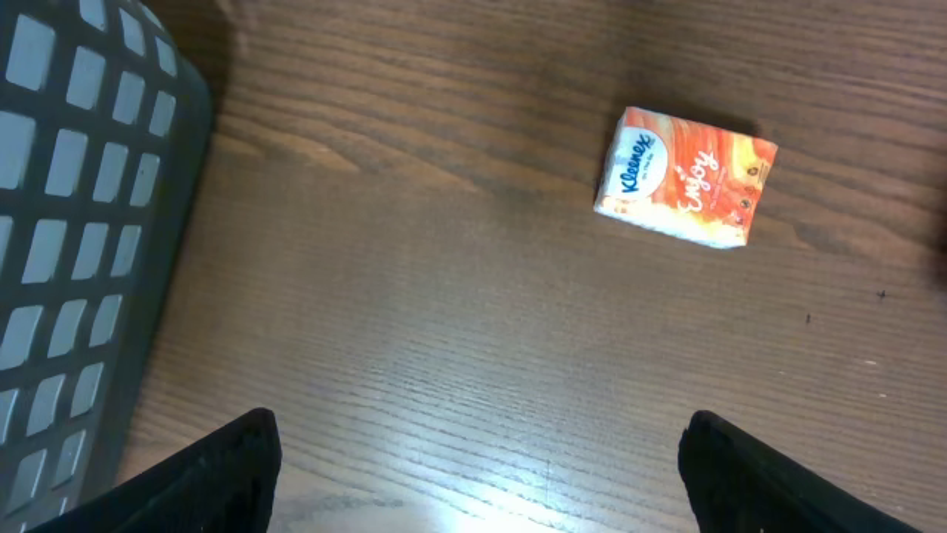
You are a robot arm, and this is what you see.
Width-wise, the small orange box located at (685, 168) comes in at 7.3 centimeters.
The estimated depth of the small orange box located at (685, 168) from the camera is 23.0 centimeters.
